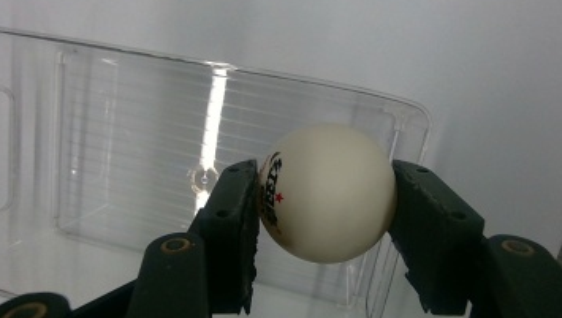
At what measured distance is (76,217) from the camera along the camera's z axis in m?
0.28

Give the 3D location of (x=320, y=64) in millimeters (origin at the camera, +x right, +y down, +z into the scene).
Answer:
(27, -63, 228)

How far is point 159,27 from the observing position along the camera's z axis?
0.802ft

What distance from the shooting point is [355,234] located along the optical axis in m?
0.08

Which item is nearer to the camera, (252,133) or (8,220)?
(252,133)

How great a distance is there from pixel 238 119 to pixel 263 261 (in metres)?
0.11

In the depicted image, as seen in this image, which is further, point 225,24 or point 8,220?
point 8,220

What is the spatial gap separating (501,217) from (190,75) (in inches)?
9.23

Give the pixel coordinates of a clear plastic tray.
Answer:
(116, 135)

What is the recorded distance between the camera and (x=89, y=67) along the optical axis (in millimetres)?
259

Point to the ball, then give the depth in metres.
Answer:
(326, 193), 0.075 metres

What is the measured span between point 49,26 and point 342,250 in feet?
0.94

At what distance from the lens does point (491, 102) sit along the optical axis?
0.695 feet

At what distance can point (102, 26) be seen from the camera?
252mm

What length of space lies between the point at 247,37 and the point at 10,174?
0.23 meters

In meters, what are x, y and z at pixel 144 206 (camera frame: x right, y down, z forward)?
(-0.106, 0.037, 0.271)

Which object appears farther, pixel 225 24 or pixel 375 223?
pixel 225 24

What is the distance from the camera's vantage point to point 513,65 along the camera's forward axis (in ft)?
0.68

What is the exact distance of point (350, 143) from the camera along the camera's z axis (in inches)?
3.21
